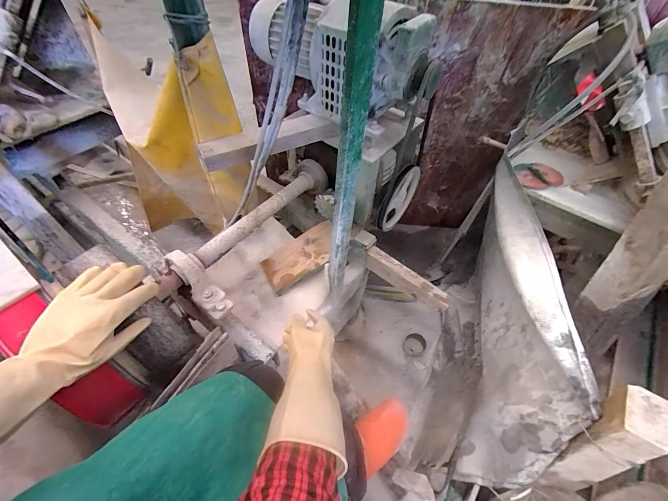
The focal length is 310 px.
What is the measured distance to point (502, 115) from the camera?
3.618 feet

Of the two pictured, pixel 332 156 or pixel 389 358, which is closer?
pixel 332 156

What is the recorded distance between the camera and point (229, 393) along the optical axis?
40.4 cm

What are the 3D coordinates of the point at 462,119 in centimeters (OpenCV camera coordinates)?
(46.0, -46.8, 112.1)

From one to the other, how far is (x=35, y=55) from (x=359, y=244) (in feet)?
3.690

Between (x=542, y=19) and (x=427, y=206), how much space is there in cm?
79.8

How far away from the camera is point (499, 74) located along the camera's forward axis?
984mm

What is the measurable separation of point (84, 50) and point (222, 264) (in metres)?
0.794

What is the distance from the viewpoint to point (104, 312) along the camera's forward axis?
43.9 centimetres

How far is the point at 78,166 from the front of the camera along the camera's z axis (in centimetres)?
169.1

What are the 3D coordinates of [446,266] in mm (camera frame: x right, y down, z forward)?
(529, 77, 1473)

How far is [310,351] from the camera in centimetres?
42.9

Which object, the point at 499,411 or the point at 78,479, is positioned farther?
the point at 499,411

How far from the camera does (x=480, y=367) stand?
0.986 m

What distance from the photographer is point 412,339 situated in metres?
1.231

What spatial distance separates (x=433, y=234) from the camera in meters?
1.587

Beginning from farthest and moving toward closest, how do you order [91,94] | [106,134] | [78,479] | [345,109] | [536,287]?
[106,134], [91,94], [536,287], [345,109], [78,479]

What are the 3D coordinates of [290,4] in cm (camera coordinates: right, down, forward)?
(-5.9, -32.9, 41.9)

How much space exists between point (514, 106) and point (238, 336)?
1.146 metres

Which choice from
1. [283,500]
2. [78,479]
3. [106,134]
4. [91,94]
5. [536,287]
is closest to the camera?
[283,500]

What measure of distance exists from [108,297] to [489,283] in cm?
89.9

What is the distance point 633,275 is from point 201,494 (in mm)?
856

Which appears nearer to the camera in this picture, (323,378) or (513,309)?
(323,378)
